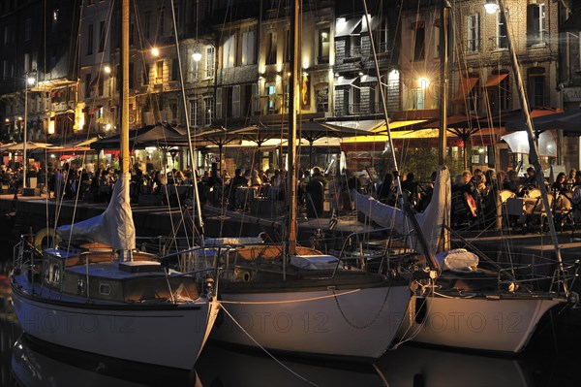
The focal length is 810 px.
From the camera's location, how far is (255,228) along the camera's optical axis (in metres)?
23.3

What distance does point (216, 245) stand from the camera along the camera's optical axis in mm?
12727

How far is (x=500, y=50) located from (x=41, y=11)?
1970 inches

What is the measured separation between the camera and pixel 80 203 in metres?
34.5

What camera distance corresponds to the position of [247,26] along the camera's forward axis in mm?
49281

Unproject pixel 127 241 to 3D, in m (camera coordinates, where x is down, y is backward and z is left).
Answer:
(0.80, -13.68, 2.75)

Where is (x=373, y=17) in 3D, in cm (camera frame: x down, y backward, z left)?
(-904, -4184, -427)

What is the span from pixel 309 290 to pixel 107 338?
130 inches

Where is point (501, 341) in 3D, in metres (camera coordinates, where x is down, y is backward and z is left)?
(2.49, -13.63, -3.54)

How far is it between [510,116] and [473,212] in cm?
559

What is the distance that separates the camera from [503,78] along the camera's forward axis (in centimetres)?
3519

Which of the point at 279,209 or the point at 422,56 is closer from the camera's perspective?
the point at 279,209

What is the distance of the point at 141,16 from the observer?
191 feet

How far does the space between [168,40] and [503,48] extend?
85.9 feet

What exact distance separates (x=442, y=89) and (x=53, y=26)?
201 feet

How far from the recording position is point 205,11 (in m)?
52.6

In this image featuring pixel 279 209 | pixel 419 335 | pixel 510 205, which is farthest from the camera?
pixel 279 209

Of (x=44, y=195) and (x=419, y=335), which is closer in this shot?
(x=419, y=335)

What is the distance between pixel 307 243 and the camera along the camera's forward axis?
786 inches

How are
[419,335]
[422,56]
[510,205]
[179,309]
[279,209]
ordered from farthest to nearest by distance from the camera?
[422,56]
[279,209]
[510,205]
[419,335]
[179,309]

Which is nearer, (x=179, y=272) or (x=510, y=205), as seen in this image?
(x=179, y=272)

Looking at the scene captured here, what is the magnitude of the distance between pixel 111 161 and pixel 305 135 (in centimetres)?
3377

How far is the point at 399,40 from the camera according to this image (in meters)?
40.9
